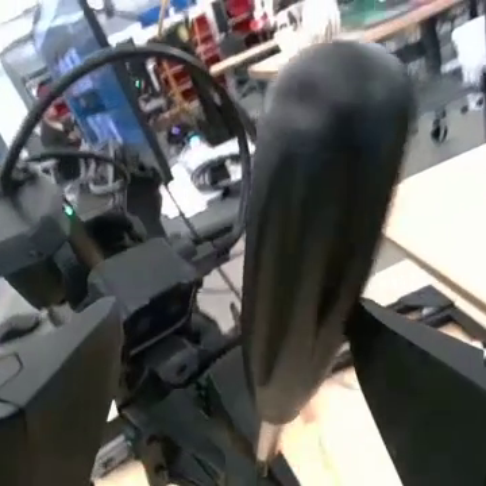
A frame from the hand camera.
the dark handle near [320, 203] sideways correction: Right by 11mm.
